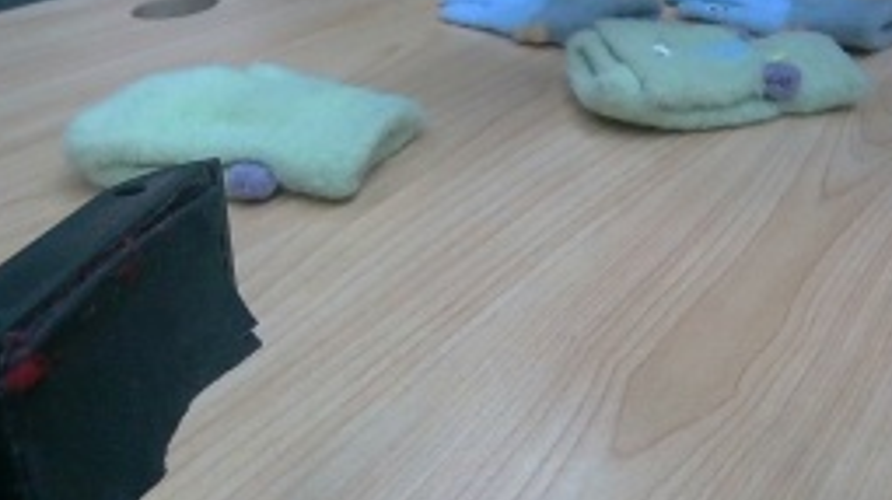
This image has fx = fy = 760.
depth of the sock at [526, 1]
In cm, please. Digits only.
41.0

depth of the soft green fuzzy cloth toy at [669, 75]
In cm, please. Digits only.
28.7

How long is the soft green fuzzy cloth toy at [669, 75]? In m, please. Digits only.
0.121

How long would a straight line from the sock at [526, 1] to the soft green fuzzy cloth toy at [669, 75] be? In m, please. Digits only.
0.145

